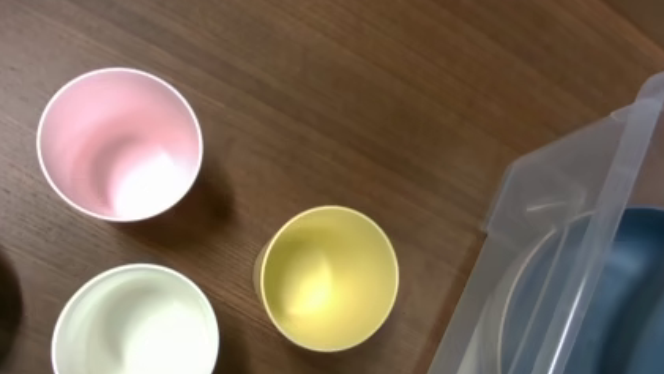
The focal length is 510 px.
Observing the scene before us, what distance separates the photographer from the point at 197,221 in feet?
1.09

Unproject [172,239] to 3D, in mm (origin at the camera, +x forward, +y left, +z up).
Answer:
(327, 104, -34)

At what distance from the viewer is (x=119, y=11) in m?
0.34

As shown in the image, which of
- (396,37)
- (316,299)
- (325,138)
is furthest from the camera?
(396,37)

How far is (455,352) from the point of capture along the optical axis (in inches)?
14.61

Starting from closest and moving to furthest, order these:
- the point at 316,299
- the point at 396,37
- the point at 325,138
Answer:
the point at 316,299, the point at 325,138, the point at 396,37

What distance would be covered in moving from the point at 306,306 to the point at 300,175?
3.57 inches

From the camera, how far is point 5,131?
306mm

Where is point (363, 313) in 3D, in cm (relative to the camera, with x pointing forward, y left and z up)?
(29.6, -1.8, -7.4)

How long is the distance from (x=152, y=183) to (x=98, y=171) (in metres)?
0.03

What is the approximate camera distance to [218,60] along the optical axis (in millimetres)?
356

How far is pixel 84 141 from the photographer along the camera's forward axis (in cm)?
29.5

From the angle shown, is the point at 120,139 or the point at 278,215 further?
the point at 278,215

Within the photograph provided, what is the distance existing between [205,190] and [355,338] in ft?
0.46

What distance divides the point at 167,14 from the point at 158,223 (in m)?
0.14

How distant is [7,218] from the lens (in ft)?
0.98

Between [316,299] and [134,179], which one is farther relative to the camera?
[316,299]

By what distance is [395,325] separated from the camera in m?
0.36

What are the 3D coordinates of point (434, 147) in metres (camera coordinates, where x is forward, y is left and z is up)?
(0.398, -0.077, 0.029)

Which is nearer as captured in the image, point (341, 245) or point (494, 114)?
point (341, 245)

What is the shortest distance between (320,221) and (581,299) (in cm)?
14.0

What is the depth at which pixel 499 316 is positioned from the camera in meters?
0.34

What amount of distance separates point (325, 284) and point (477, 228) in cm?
13.0
